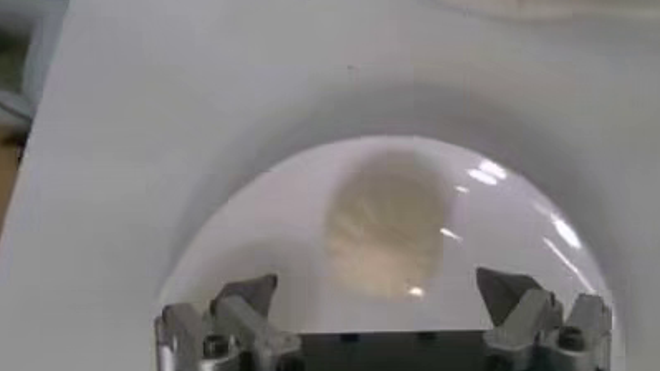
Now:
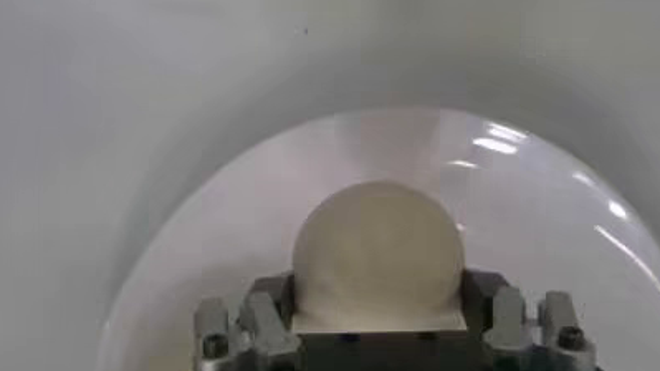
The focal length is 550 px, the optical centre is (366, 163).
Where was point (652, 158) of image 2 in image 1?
[605, 200]
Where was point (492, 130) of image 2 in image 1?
[482, 164]
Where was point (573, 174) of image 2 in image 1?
[539, 205]
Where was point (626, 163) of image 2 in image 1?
[584, 202]
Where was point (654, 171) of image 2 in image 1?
[605, 211]
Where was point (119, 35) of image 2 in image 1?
[200, 52]
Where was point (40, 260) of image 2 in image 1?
[119, 221]
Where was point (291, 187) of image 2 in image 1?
[322, 189]
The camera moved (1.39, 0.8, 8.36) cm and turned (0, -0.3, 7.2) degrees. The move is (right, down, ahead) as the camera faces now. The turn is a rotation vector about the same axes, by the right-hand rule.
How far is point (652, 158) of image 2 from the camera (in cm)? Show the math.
In image 1: (605, 200)
Lens distortion: small
Corrected for the turn = (605, 200) rotated by (0, 0.3, -7.2) degrees = (611, 170)
Parallax in x = 611 - 652 = -41 px
Pixels from centre = 611 - 366 = 245 px
Depth = (focal length · move right - pixels from centre · move ahead) / parallax = (550 · 1.39 - 245 · 8.36) / (-41) = (764.5 - 2048.2) / (-41) = -1283.7 / (-41) = 31.3 cm
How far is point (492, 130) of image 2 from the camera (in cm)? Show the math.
In image 1: (482, 164)
Lens distortion: small
Corrected for the turn = (482, 164) rotated by (0, 0.3, -7.2) degrees = (484, 149)
Parallax in y = 149 - 130 = 19 px
Pixels from centre = 149 - 163 = -14 px
Depth = (focal length · move down - pixels from centre · move ahead) / parallax = (550 · 0.8 - (-14) · 8.36) / 19 = (440 - (-117.04)) / 19 = 557.04 / 19 = 29.3 cm
